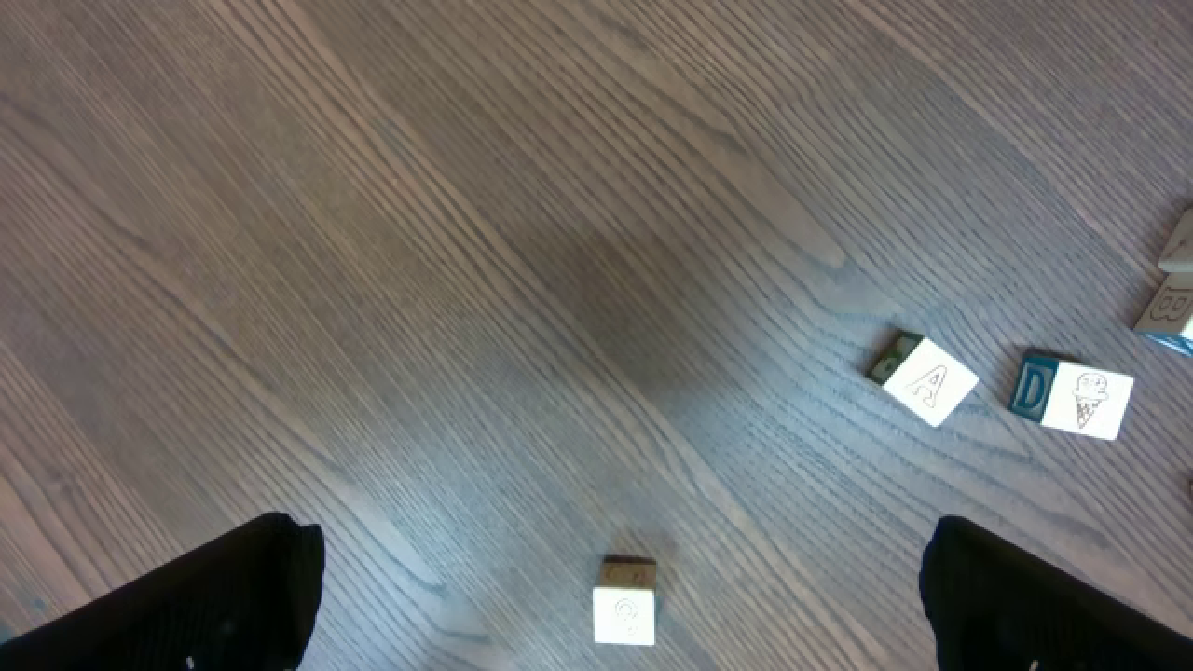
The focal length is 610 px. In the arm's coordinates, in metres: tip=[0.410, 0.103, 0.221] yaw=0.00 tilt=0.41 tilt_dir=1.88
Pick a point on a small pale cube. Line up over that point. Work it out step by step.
Small pale cube: pixel (1165, 323)
Where the gripper would land: (651, 374)
Error right in the picture ≈ 0.227 m
Error up in the picture ≈ 0.032 m
Picture right, in the arm's axes = (cos(yaw), sin(yaw)) = (cos(0.00), sin(0.00)) = (1.000, 0.000)
Picture up, in the arm's axes = (-sin(yaw), cos(yaw)) = (0.000, 1.000)
Move = error right * picture right + error up * picture up = 0.227 * (1.000, 0.000) + 0.032 * (0.000, 1.000) = (0.227, 0.032) m
New position = tip + move = (0.410, 0.103) + (0.227, 0.032) = (0.637, 0.135) m
Distance to move = sqrt(0.227^2 + 0.032^2) = 0.229 m
Lined up before moving (within 0.02 m)? 0.229 >= 0.02, so no
